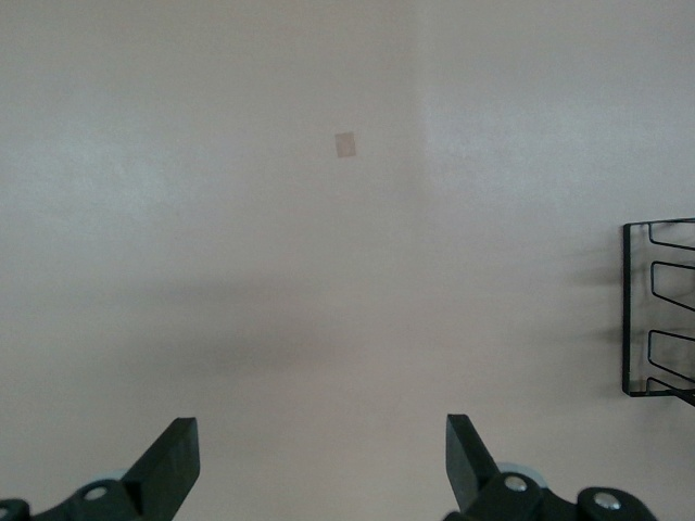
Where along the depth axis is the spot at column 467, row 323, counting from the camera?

55.0 cm.

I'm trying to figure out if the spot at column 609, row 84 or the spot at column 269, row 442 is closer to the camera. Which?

The spot at column 609, row 84.

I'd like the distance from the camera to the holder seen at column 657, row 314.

53.6 cm.

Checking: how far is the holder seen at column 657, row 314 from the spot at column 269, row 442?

54.1 cm.

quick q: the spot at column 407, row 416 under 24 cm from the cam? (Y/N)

N.

